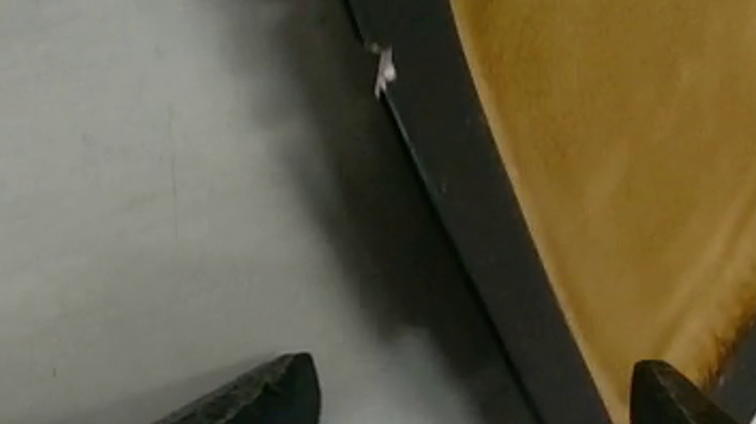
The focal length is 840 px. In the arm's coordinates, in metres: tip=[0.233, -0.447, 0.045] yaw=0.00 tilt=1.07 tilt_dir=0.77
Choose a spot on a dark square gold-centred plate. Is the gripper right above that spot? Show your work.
Dark square gold-centred plate: at (654, 82)
Where the gripper would land: (365, 349)
Gap right in the picture ≈ 0.093 m
Gap up in the picture ≈ 0.052 m
Picture right, in the arm's axes = (cos(yaw), sin(yaw)) = (cos(0.00), sin(0.00)) = (1.000, 0.000)
Picture up, in the arm's axes = (-sin(yaw), cos(yaw)) = (0.000, 1.000)
Move = gap right × picture right + gap up × picture up = 0.093 × (1.000, 0.000) + 0.052 × (0.000, 1.000) = (0.093, 0.052) m
Goal = tip + move = (0.233, -0.447) + (0.093, 0.052) = (0.326, -0.395) m
Distance to move = √(0.093² + 0.052²) = 0.107 m
Lined up (within 0.02 m)? 0.107 ≥ 0.02, so no
